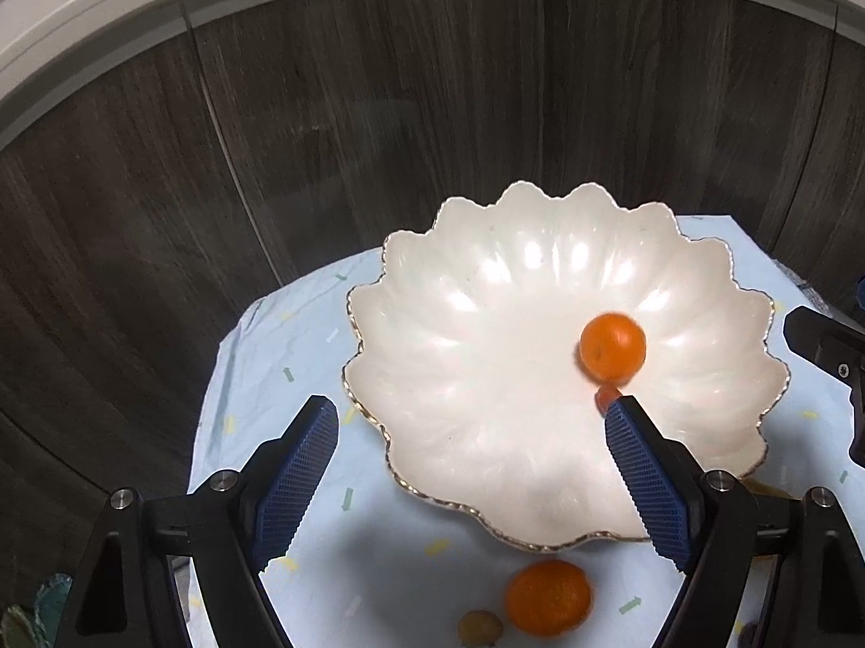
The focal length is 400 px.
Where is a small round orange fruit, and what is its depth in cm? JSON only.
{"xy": [612, 346], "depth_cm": 23.7}
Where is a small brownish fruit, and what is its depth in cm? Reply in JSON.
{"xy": [480, 626], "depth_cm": 14.6}
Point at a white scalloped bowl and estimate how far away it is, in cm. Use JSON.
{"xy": [476, 307], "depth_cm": 31.0}
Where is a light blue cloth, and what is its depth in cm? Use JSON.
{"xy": [269, 359], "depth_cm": 28.9}
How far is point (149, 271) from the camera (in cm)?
28.3
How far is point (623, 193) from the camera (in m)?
0.531
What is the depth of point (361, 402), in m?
0.193
